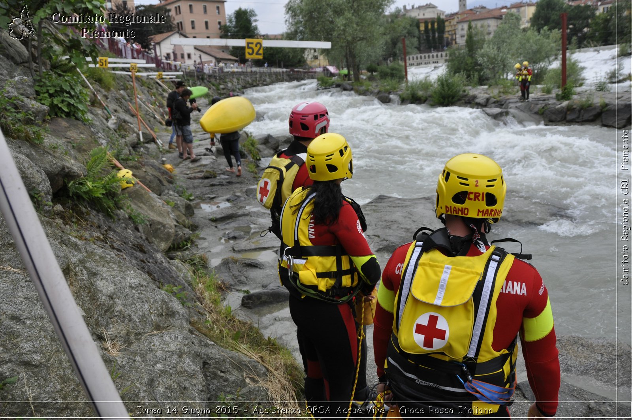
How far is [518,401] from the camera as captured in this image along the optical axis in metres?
3.17

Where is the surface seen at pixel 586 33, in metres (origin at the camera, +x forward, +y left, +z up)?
(48.09, -28.53, 18.56)

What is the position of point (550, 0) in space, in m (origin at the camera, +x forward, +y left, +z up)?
(66.69, -34.25, 30.65)

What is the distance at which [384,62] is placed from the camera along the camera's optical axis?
4966 cm

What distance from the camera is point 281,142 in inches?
557

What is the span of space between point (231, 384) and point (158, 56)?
4201cm

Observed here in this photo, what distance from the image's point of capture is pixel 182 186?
9000mm

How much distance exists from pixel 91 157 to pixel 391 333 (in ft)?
13.0

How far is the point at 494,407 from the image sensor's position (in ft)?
5.51

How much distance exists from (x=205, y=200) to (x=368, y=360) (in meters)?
5.57

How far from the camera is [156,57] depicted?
31.8 meters

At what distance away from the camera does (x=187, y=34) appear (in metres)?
62.7

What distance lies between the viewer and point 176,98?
11.2 m

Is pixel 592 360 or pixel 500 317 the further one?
pixel 592 360

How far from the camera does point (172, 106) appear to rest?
11102mm

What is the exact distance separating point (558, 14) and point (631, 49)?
41.4 metres

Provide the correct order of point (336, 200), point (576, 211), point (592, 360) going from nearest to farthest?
point (336, 200) → point (592, 360) → point (576, 211)

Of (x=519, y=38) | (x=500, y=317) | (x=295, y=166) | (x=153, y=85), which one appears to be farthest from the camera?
(x=519, y=38)

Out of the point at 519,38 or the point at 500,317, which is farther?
the point at 519,38

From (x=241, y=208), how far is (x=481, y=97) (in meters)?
16.2

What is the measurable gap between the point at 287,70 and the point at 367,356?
55.6 meters

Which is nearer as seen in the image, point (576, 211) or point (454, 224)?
point (454, 224)

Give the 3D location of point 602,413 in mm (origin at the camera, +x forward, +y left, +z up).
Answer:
(3012, -1891, -1340)
